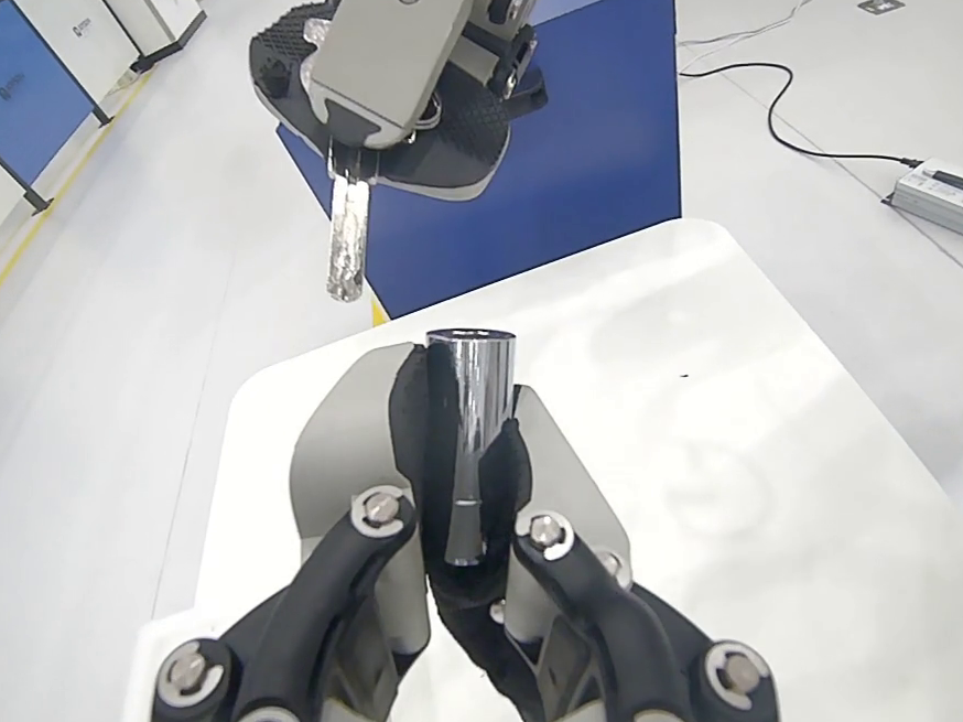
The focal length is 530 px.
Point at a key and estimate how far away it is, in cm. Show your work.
Position in the image: (344, 235)
Endpoints: (344, 301), (352, 176)
Size in the image = √((352 - 344)² + (301 - 176)²) = 125 px
True size ≈ 2.6 cm
Depth = focal length × true size / size in the image = 530 × 2.6 / 125 = 11.0 cm
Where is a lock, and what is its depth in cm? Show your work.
Position in the image: (469, 428)
Endpoints: (473, 329), (473, 562)
Size in the image = 562 - 329 = 233 px
True size ≈ 5.0 cm
Depth = focal length × true size / size in the image = 530 × 5.0 / 233 = 11.4 cm
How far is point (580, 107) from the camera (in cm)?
53.8
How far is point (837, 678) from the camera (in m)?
0.301
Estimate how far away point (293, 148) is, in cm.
55.1
